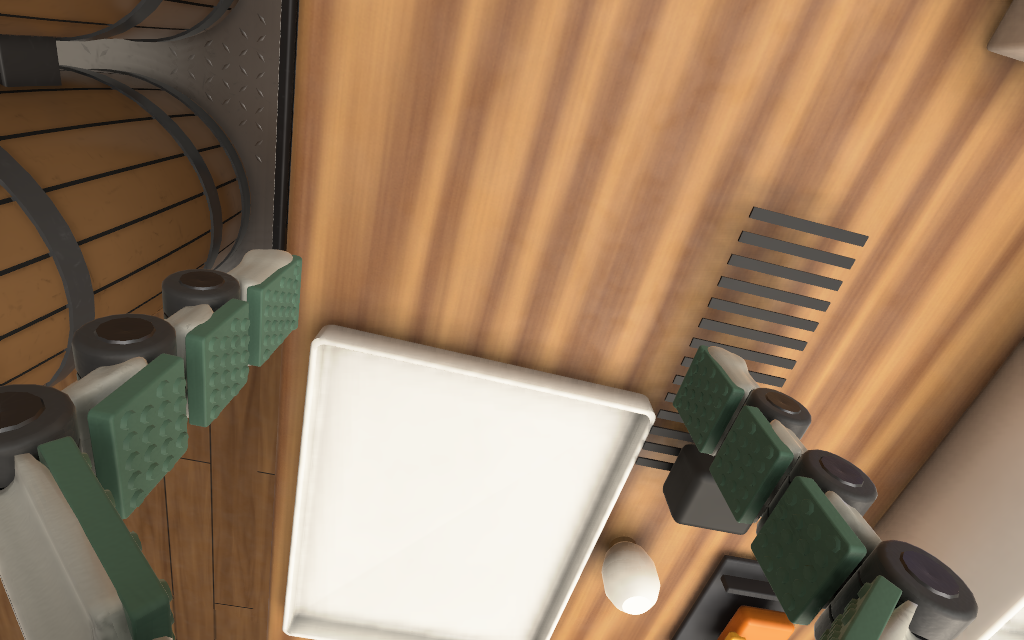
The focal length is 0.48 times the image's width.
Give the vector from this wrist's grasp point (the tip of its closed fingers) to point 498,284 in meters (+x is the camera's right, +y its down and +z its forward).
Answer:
(-0.008, -0.034, 0.268)

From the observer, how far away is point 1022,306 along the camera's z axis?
42.8cm

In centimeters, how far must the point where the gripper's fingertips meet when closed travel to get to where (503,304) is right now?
27.6

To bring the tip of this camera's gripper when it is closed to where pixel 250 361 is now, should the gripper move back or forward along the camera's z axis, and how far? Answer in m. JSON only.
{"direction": "back", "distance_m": 0.024}

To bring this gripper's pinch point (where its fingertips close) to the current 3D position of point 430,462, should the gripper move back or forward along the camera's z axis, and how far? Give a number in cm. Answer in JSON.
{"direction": "forward", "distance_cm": 34.4}

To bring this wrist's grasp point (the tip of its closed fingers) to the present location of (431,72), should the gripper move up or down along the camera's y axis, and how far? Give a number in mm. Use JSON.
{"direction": "up", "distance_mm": 175}

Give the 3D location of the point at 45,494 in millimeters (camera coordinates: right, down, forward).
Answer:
(-56, 21, 61)

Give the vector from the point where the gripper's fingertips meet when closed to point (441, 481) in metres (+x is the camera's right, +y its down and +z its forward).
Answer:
(-0.067, 0.157, 0.355)

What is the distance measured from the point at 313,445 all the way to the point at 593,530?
28.9cm

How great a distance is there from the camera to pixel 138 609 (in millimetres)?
52

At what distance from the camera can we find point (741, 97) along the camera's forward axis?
355 millimetres

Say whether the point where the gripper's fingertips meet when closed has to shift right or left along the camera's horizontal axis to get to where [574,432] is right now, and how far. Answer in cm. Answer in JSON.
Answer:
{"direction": "right", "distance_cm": 6.2}

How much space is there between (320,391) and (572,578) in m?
0.329

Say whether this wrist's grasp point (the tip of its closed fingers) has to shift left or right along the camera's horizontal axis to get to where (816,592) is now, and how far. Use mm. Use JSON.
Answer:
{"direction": "right", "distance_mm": 59}

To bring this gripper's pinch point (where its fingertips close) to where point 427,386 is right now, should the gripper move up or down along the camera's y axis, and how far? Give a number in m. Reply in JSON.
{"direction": "down", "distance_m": 0.056}

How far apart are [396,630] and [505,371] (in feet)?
1.295

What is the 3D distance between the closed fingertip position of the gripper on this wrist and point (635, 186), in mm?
273

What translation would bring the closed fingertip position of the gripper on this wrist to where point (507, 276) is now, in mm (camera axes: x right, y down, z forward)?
(-1, -40, 265)

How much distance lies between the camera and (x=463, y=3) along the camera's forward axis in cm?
33.0

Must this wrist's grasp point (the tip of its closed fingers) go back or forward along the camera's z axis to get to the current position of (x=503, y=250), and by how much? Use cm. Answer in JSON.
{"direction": "forward", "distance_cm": 25.5}
